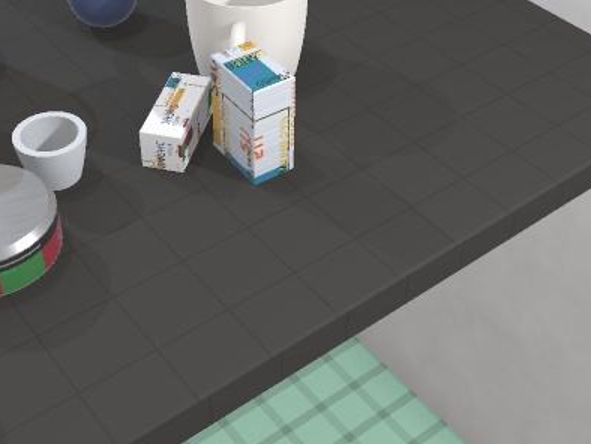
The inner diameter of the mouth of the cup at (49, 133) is 36 millimeters.
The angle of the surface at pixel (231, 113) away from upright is 0°.
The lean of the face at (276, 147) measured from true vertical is 0°.
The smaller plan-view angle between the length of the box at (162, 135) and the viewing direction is 12°.
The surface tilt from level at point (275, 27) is 88°.
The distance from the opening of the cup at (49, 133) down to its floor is 26 millimeters.
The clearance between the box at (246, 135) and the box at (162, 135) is 12 millimeters.
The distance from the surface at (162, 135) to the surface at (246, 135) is 55 millimeters.
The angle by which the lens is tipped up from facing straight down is 46°.
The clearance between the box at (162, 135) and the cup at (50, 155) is 33 millimeters.
